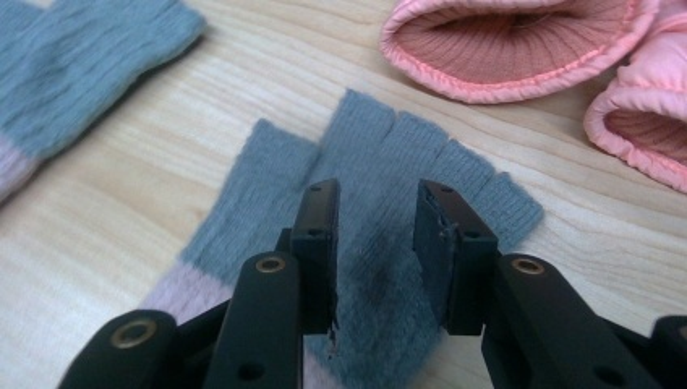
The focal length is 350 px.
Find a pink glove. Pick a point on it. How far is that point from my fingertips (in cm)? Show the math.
Where the fingertips would meet: at (370, 214), depth ≈ 11.2 cm
Pink glove: at (490, 51), depth ≈ 14.7 cm
Ahead = object depth - fingertip depth = 14.7 - 11.2 = 3.5 cm
Right of the fingertips ≈ 5.3 cm
Down from the fingertips ≈ -6.7 cm
Straight-line distance = √(ahead² + right² + down²) = √(3.5² + 5.3² + (-6.7)²) = 9.2 cm
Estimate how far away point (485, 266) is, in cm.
7.1
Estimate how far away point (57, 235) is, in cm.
14.5
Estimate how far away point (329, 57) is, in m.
0.18
